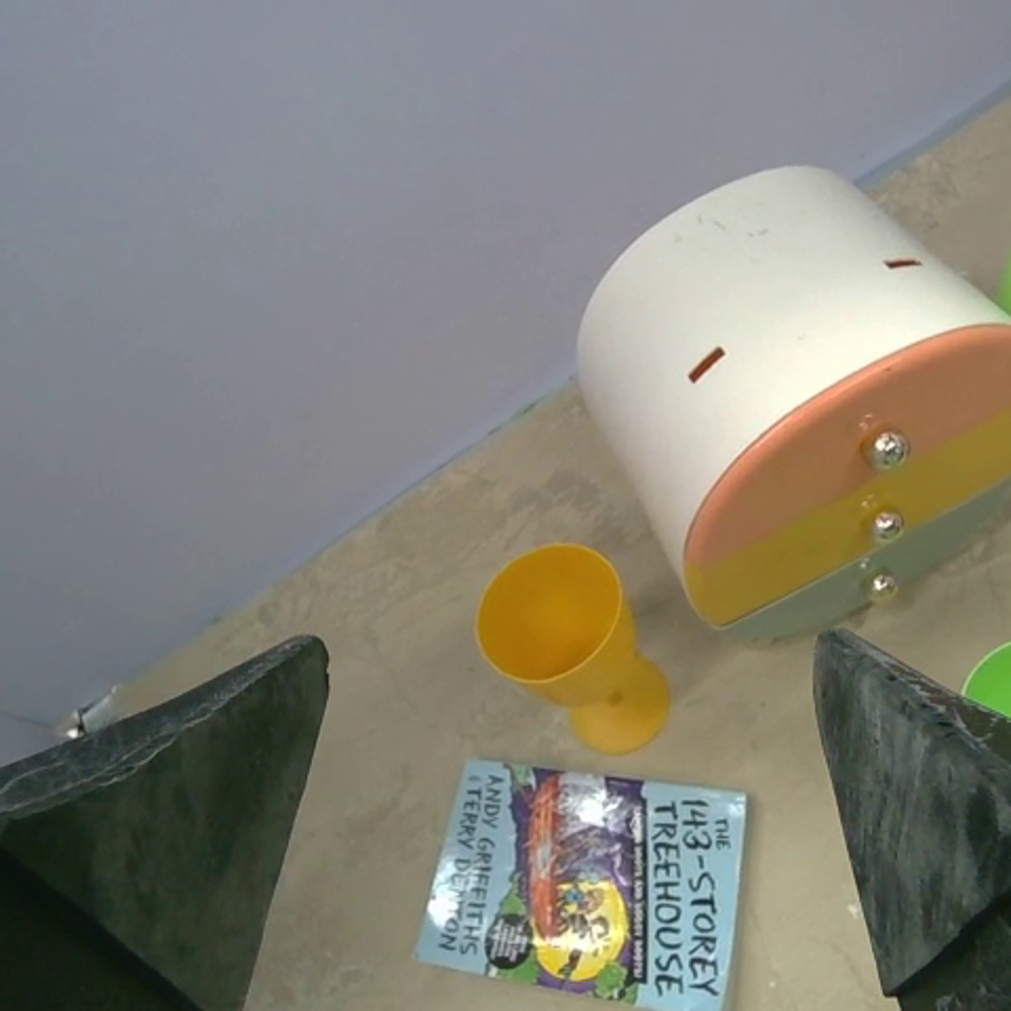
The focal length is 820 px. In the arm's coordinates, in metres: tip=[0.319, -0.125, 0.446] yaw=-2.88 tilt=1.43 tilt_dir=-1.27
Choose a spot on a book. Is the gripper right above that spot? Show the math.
Book: at (582, 883)
Where the gripper would land: (771, 937)
Gap right in the picture ≈ -0.114 m
Gap up in the picture ≈ 0.031 m
Picture right, in the arm's axes = (cos(yaw), sin(yaw)) = (cos(-2.88), sin(-2.88)) = (-0.966, -0.259)
Picture up, in the arm's axes = (-sin(yaw), cos(yaw)) = (0.259, -0.966)
Move = gap right * picture right + gap up * picture up = -0.114 * (-0.966, -0.259) + 0.031 * (0.259, -0.966) = (0.118, 0.000) m
Target = tip + move = (0.319, -0.125) + (0.118, 0.000) = (0.437, -0.125) m
Distance to move = sqrt(0.118^2 + 0.000^2) = 0.118 m
Lined up (within 0.02 m)? 0.118 >= 0.02, so no
